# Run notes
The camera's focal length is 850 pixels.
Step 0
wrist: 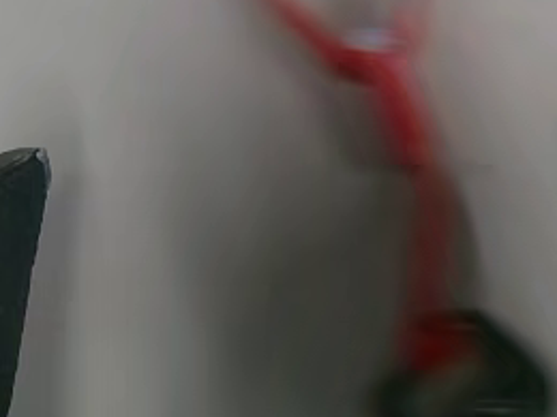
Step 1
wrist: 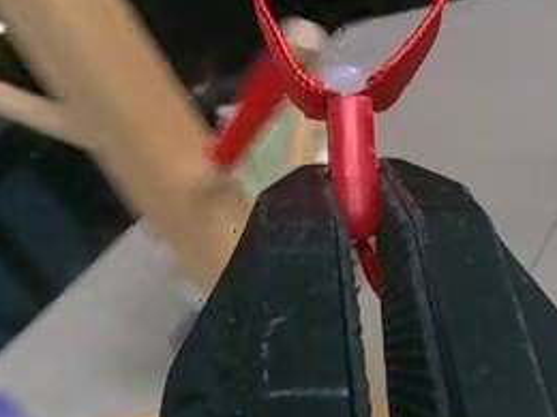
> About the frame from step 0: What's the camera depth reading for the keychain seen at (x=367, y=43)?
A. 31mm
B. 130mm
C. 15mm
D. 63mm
B. 130mm
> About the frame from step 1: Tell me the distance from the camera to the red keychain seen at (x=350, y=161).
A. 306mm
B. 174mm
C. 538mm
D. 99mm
D. 99mm
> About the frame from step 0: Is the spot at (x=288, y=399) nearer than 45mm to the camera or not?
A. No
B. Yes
A. No
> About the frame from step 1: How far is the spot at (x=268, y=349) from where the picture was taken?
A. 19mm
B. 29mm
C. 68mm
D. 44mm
C. 68mm
